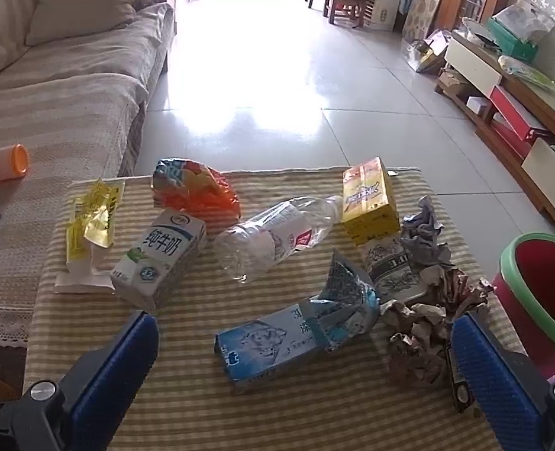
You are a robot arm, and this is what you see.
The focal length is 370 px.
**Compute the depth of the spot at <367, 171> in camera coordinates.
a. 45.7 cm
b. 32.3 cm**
a.

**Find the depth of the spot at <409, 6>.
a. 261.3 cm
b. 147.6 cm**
a.

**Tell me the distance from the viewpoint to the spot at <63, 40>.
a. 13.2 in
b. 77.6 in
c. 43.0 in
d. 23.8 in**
c.

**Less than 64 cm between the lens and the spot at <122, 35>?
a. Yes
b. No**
b.

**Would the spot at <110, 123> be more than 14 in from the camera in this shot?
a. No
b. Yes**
b.

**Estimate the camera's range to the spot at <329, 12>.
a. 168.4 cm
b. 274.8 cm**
b.

